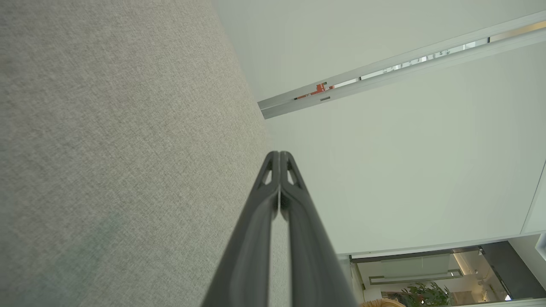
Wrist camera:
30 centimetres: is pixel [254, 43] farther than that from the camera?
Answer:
yes
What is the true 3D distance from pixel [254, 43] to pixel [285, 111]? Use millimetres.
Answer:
254 millimetres
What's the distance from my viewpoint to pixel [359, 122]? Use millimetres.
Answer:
753 millimetres
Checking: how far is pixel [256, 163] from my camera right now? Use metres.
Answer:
0.334 metres
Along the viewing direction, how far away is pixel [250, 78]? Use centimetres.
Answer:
73.4 centimetres
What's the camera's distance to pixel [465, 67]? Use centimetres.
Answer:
60.6 centimetres
